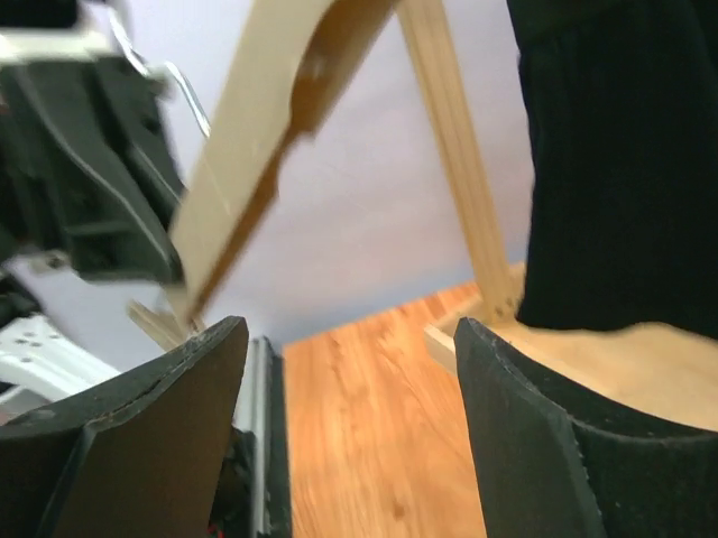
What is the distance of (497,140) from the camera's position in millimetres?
715

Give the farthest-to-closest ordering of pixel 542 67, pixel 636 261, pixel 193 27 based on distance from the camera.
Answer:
pixel 193 27 → pixel 636 261 → pixel 542 67

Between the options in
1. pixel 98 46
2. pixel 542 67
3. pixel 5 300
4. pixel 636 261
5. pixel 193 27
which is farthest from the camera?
pixel 193 27

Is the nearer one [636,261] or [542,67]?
[542,67]

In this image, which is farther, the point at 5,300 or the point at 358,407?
the point at 358,407

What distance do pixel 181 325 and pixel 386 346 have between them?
0.538 meters

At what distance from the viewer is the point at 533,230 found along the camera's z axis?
0.258 metres

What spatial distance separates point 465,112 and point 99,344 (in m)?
0.668

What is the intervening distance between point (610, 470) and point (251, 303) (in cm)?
77.1

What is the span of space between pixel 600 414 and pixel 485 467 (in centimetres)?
4.4

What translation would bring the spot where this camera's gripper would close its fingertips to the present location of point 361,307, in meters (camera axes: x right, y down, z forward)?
(0.008, 0.047, 0.676)

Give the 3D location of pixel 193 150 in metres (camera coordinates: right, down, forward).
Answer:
(-0.224, -0.161, 0.658)

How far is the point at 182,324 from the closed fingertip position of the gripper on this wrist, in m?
0.083

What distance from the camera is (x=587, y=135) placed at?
0.223 meters

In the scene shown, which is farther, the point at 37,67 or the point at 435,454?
the point at 435,454

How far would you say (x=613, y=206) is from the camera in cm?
24.4

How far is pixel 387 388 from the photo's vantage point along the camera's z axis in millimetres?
643

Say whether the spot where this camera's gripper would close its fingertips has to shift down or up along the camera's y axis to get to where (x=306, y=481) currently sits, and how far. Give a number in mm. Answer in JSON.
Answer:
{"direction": "down", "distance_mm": 226}

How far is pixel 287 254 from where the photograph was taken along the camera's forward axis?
29.98 inches

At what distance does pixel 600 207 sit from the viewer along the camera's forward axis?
245 millimetres

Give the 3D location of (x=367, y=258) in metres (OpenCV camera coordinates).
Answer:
(0.014, -0.017, 0.782)

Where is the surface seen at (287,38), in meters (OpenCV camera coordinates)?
(-0.015, -0.050, 0.104)

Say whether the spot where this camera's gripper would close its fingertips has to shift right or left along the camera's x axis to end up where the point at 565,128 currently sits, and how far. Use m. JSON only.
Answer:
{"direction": "right", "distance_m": 0.099}

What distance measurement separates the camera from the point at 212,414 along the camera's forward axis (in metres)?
0.117

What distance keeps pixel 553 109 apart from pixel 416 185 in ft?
1.703

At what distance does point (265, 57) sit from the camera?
111 mm

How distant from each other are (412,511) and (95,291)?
56.4 cm
